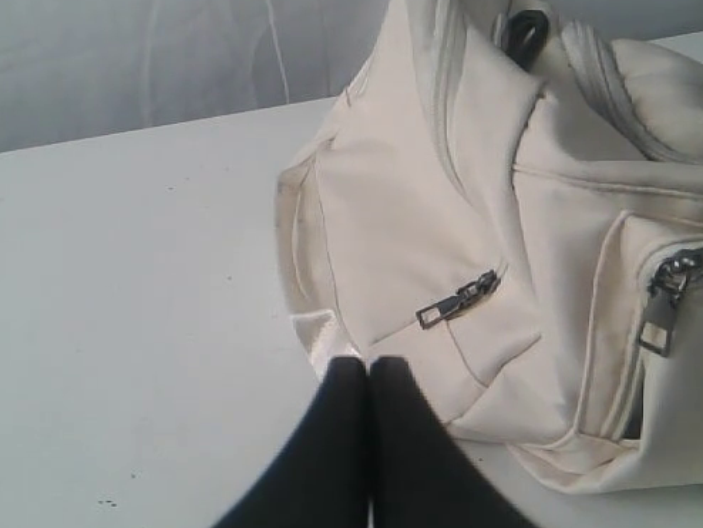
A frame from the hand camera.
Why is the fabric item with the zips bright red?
It isn't red; it's cream.
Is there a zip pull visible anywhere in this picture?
Yes, there is.
I need to know if the point at [313, 326] is closer than 30cm to the camera. True or false?
false
Please tell me the depth of the point at [369, 180] as seen from the camera. Use cm. Leave out the unit.
41.9
Would you say the spot at [387, 268] or the point at [17, 265] is farther from the camera?
point at [17, 265]
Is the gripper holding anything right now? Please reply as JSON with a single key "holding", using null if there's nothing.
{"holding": null}
Check the photo: how much farther is the point at [625, 141] than the point at [289, 470], in cm? Leave out the unit.
16.3
